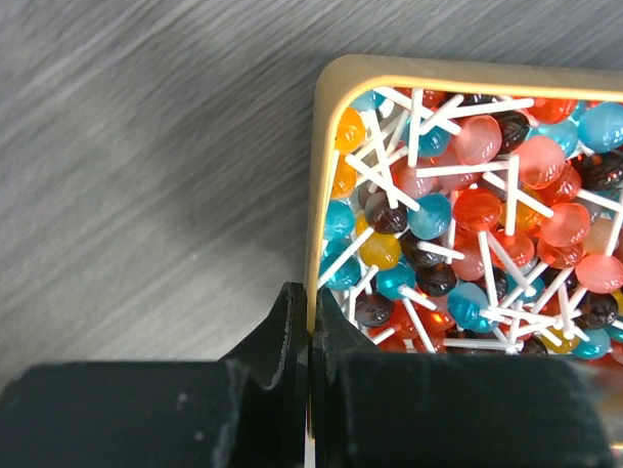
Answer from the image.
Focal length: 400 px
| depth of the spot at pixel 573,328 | 0.161 m |
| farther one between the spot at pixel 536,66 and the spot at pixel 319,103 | the spot at pixel 536,66 |
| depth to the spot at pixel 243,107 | 0.134 m |
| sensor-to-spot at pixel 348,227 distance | 0.139 m |
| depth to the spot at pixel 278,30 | 0.126 m |
